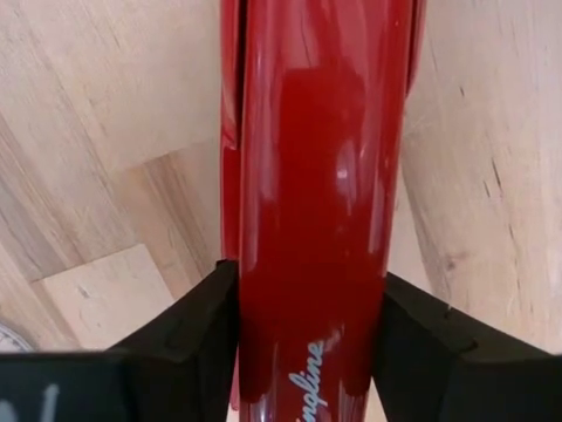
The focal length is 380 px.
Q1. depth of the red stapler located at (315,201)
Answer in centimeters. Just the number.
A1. 7.1

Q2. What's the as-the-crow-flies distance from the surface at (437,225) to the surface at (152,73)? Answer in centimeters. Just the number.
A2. 10.9

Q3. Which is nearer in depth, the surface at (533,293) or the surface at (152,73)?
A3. surface at (152,73)

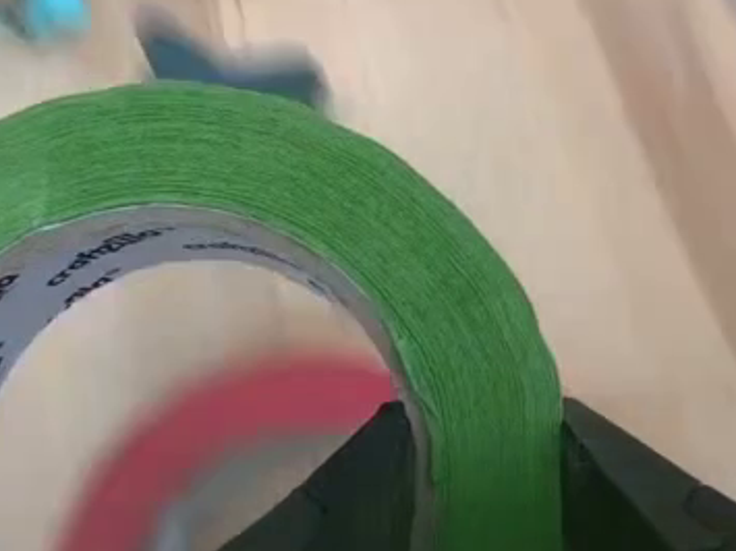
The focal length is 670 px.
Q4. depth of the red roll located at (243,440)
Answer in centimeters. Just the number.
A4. 18.1

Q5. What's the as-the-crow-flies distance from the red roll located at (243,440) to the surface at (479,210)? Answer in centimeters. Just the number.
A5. 9.1

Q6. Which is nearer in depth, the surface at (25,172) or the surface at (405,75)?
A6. surface at (25,172)

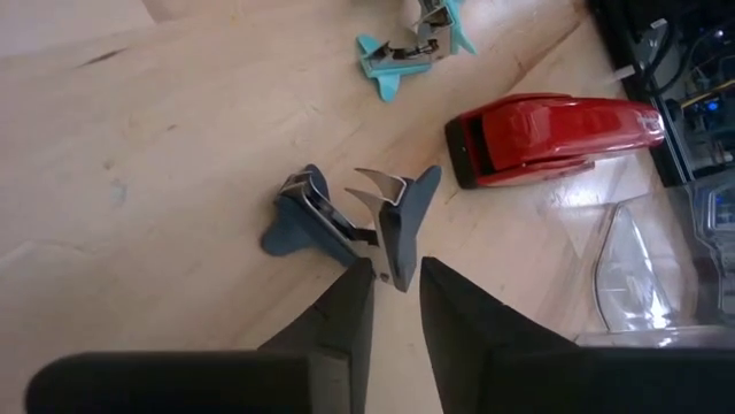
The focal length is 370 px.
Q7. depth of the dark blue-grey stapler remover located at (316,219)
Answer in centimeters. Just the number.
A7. 12.2

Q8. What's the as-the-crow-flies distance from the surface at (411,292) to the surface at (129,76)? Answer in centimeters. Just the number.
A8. 12.6

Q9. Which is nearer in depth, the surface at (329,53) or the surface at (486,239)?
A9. surface at (329,53)

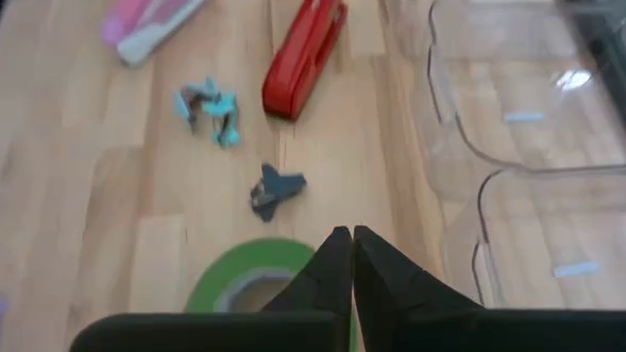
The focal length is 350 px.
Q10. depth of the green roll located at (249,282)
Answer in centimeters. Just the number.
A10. 26.6

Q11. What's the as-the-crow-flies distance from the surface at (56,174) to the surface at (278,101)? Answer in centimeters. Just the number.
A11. 23.8

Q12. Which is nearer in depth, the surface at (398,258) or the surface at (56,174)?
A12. surface at (398,258)

